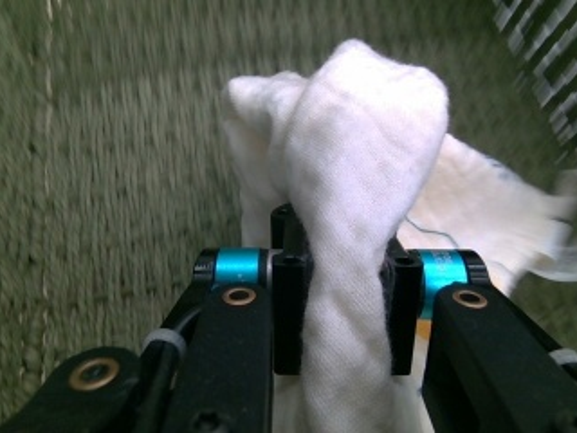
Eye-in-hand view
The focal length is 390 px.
distance camera to the cloth at (370, 136) (cm): 8.8
point (343, 264) camera depth (cm): 8.0
point (53, 248) observed depth (cm): 16.6
z offset point (74, 56) from point (312, 240) (cm): 11.7
point-to-point distance the cloth at (370, 136)–point (215, 242) (cm): 9.9
lens-to-point (523, 175) distance (cm): 18.5
distance point (312, 240) to point (69, 190) (cm): 13.9
